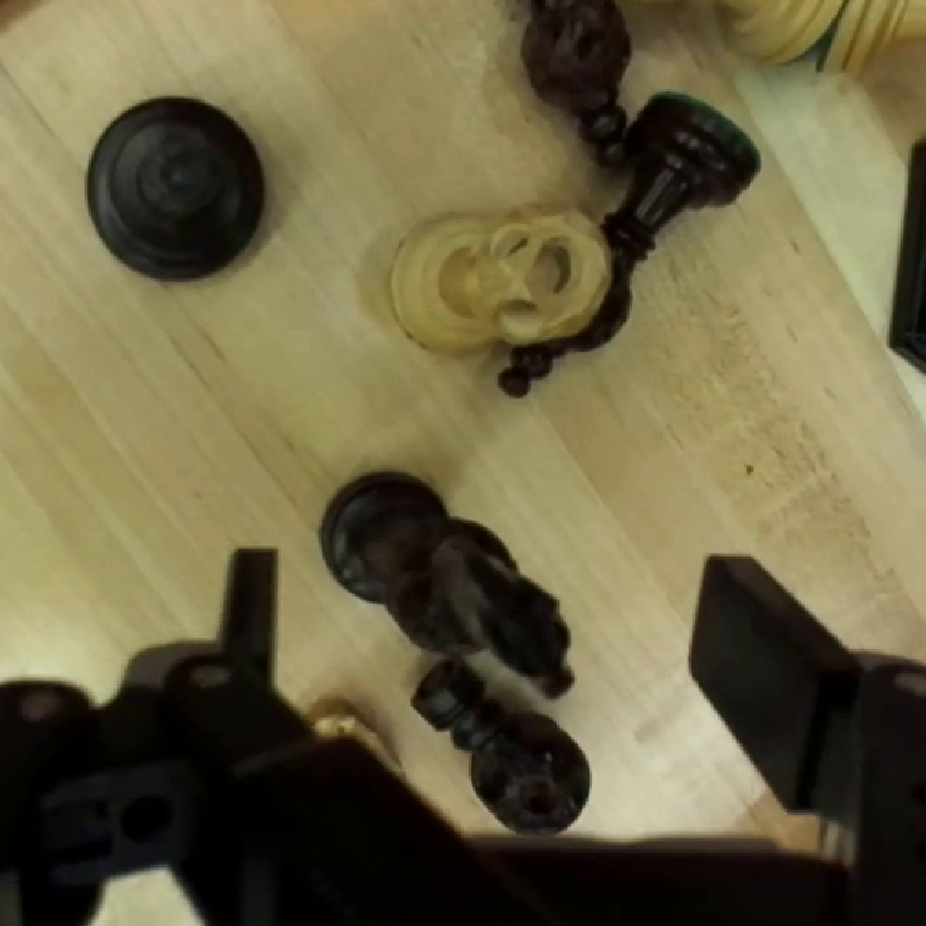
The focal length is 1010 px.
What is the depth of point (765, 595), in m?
0.146
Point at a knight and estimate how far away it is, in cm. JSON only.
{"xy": [463, 586], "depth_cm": 15.5}
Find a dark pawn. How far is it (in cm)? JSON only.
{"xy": [175, 189], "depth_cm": 20.1}
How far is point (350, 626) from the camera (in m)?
0.237
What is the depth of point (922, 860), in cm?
8.5
